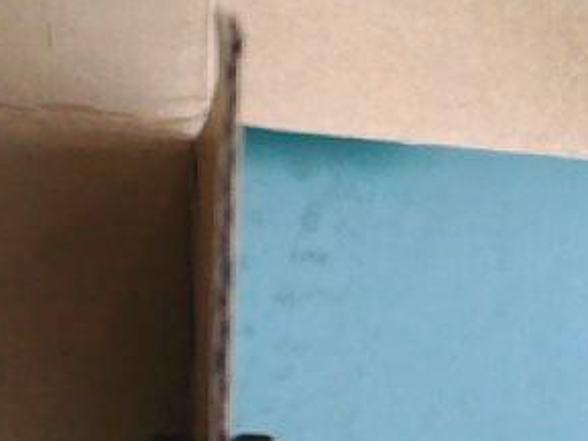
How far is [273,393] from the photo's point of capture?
217 mm

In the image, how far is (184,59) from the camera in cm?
19.8

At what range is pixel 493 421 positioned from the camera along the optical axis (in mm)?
254

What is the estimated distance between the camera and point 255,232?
0.703 feet

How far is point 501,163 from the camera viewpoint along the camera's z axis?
25.2 centimetres

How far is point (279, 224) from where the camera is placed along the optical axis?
0.714ft

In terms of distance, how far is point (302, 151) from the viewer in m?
0.220

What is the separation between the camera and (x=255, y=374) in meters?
0.215

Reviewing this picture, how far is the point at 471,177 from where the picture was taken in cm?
24.7
